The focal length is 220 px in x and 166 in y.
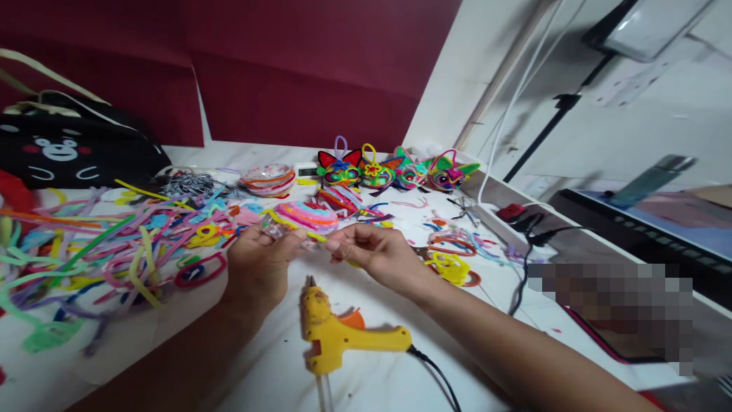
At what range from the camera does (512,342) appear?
0.655 ft

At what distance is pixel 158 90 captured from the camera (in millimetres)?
393

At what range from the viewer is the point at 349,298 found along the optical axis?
0.297 metres

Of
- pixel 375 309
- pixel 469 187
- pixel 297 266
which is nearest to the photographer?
pixel 375 309

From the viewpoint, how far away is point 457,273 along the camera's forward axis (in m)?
0.342

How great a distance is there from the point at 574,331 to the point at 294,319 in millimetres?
363

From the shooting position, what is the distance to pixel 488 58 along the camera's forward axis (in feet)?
1.702

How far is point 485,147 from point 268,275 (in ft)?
2.306

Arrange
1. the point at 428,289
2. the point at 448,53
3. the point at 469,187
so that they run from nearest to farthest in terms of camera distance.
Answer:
1. the point at 428,289
2. the point at 448,53
3. the point at 469,187

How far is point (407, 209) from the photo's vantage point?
521mm

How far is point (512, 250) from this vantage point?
0.436 metres

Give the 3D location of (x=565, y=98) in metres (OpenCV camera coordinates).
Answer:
(0.470, -0.338, 0.558)

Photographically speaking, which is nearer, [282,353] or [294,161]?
[282,353]

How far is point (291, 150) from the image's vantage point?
567 mm

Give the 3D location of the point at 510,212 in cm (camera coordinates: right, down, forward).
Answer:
(29.1, 1.8, 47.9)

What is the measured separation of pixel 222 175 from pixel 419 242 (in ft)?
1.697

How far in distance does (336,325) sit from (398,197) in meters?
0.393

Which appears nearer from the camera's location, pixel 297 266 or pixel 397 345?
pixel 397 345

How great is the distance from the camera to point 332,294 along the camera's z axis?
29.7 cm

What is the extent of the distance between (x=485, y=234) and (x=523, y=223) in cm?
7.4

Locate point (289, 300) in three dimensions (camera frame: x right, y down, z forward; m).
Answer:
(-0.099, 0.160, 0.280)

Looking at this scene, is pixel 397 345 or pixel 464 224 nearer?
pixel 397 345

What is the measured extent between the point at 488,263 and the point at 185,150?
2.412ft
